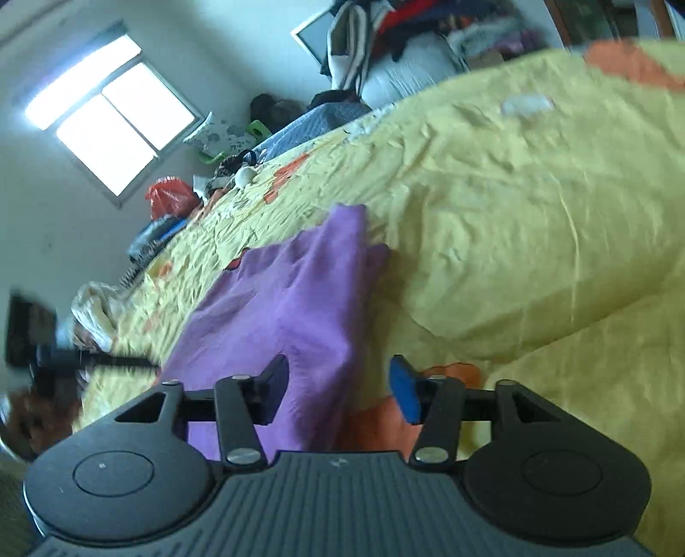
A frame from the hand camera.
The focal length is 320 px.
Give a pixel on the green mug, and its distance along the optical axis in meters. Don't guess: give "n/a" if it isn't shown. n/a
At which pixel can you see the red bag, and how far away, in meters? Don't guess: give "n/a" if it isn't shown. <169, 195>, 1.52 m
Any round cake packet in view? No.
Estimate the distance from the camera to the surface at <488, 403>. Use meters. 0.08
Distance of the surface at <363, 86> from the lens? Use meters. 1.60
